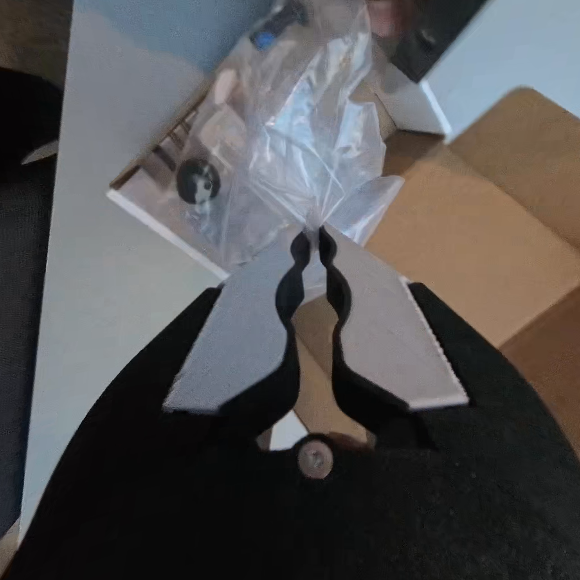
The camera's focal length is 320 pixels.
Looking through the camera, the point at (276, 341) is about 8.0 cm away.
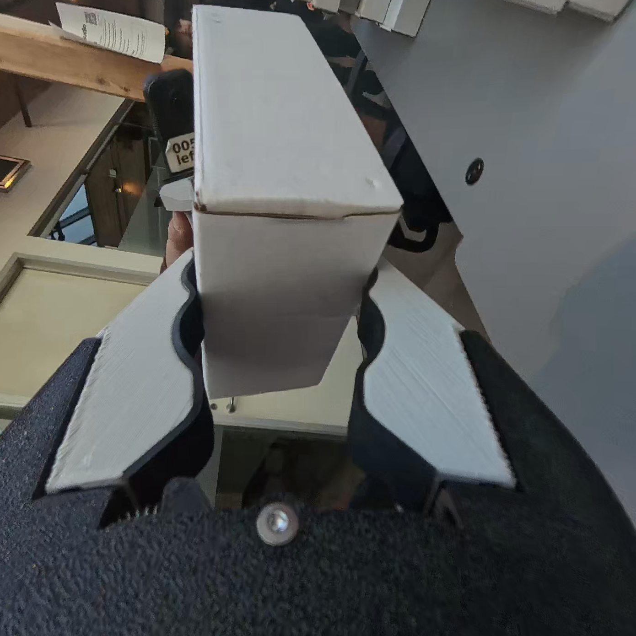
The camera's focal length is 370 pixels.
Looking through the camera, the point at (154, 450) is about 6.5 cm away.
